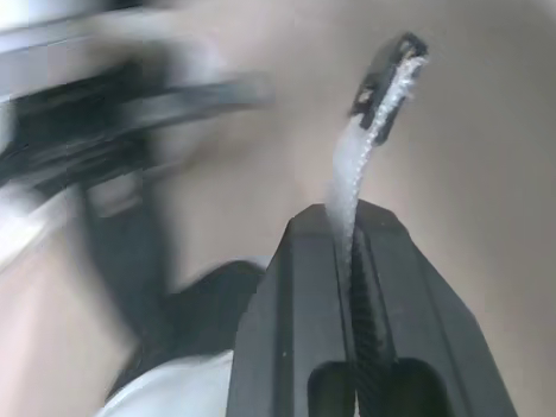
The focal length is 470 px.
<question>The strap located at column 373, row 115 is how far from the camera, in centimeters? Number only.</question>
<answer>7.5</answer>
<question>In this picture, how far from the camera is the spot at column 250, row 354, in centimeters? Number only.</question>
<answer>6.1</answer>
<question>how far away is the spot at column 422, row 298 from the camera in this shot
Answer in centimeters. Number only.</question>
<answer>6.4</answer>
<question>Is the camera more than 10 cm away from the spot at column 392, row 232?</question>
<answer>Nope</answer>
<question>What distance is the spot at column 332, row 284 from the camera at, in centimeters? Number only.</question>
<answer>6.6</answer>
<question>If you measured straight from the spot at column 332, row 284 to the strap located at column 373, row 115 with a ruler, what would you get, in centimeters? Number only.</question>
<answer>2.8</answer>
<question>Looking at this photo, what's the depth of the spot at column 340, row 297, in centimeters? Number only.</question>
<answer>6.5</answer>
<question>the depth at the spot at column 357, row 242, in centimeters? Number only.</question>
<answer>7.3</answer>
